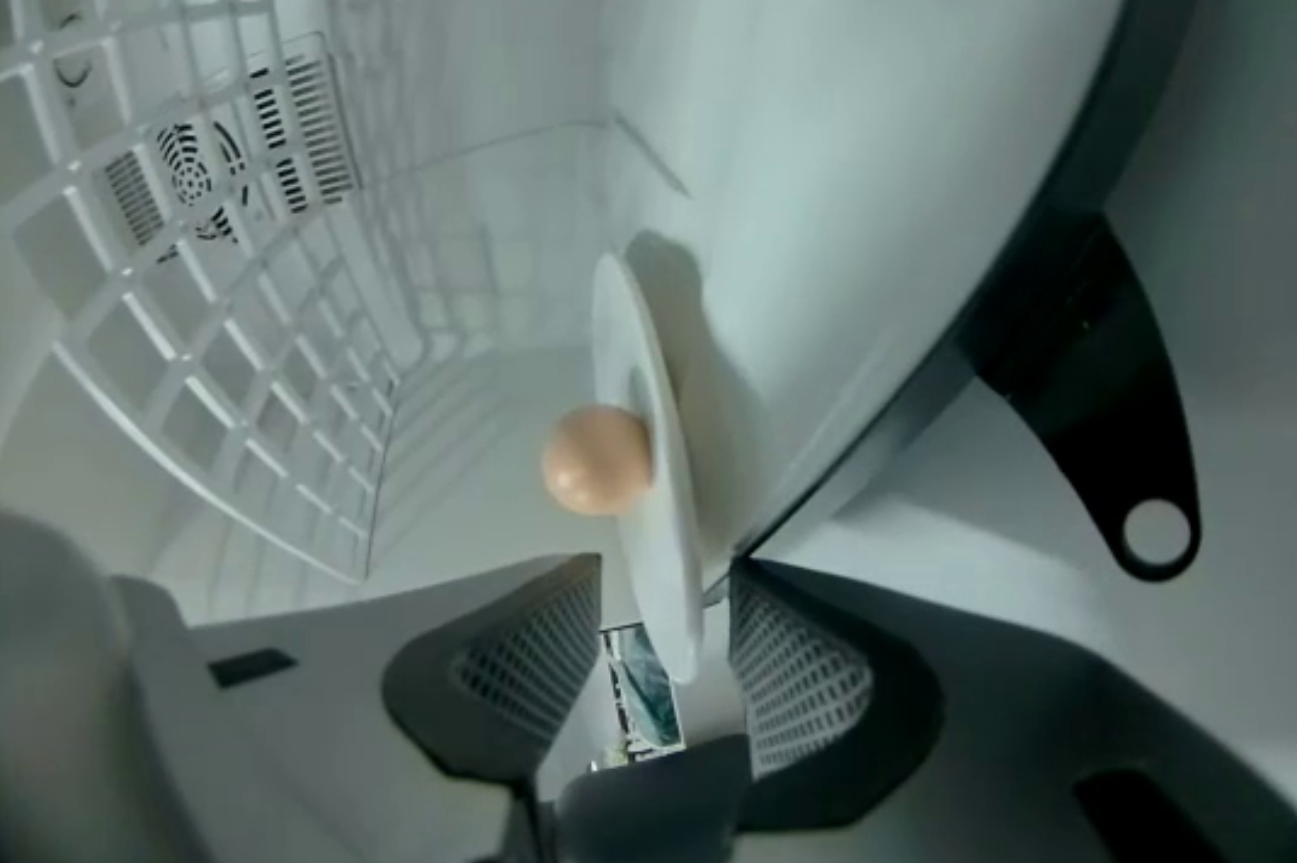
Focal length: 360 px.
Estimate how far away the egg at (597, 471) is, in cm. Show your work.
Actual span: about 3.9 cm
Edges: (597, 406), (597, 515)
Apparent span = 515 - 406 = 109 px
Depth = focal length * actual span / apparent span = 360 * 3.9 / 109 = 12.9 cm
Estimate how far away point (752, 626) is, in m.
0.093
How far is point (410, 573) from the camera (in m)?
0.161
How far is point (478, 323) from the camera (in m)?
0.253
